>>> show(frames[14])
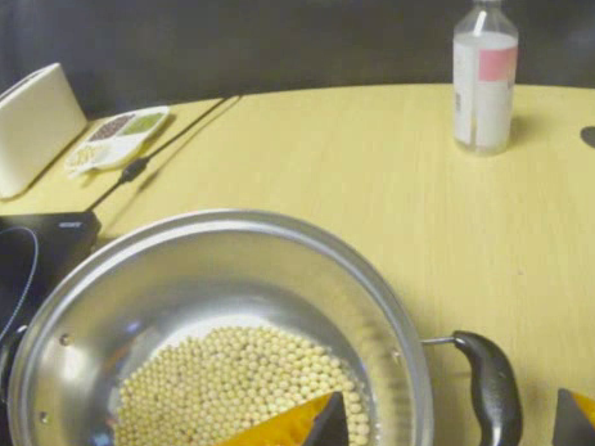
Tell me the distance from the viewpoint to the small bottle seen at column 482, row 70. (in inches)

Roughly 12.5 in.

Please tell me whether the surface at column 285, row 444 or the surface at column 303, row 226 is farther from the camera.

That would be the surface at column 303, row 226.

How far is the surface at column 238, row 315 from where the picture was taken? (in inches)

I'd say 11.9 in.

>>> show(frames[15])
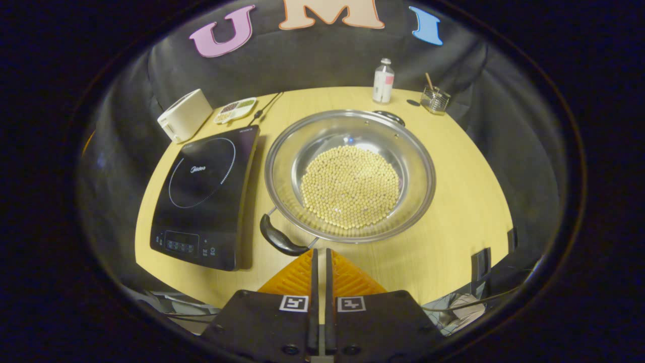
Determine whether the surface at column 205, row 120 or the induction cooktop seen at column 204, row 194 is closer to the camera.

That's the induction cooktop seen at column 204, row 194.

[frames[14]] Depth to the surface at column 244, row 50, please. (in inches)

Somewhere near 22.1 in.

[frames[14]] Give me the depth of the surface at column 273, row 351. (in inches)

The depth is 11.0 in.

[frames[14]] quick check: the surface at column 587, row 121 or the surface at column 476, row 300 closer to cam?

That's the surface at column 476, row 300.

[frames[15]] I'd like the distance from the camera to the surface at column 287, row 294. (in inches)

Looks like 2.9 in.

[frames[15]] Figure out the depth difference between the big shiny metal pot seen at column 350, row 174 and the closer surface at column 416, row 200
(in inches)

I'd say 3.3 in.

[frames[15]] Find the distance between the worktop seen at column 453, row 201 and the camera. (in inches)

Depth: 10.3 in.

